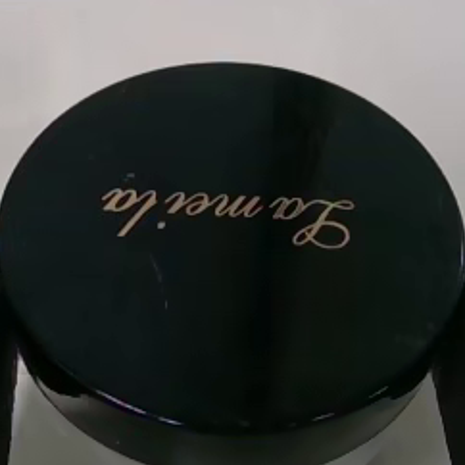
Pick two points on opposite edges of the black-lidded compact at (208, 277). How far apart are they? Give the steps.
Real size ≈ 4.9 cm
Edges: (12, 179), (418, 382)
Size in pixels = √((418 − 12)² + (382 − 179)²) = 454 px
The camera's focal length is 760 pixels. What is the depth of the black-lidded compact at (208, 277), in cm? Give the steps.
Depth = focal length × real size ÷ size in pixels = 760 × 4.9 ÷ 454 = 8.2 cm
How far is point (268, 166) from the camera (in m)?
0.09
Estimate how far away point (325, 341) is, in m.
0.07
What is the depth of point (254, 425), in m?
0.07
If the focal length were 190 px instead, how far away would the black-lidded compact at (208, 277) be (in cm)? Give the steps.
Depth = focal length × real size ÷ size in pixels = 190 × 4.9 ÷ 454 = 2.1 cm
